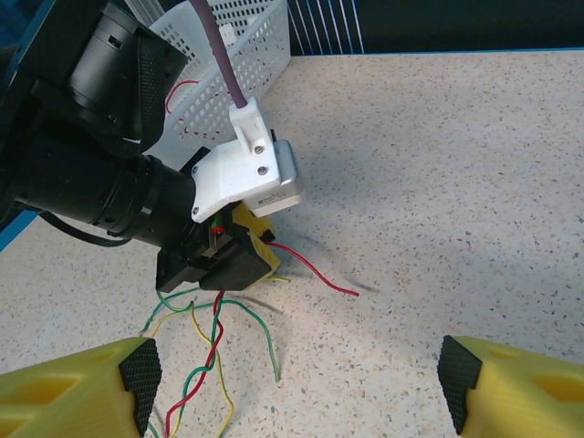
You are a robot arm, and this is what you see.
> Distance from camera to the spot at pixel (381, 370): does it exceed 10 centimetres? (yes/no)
yes
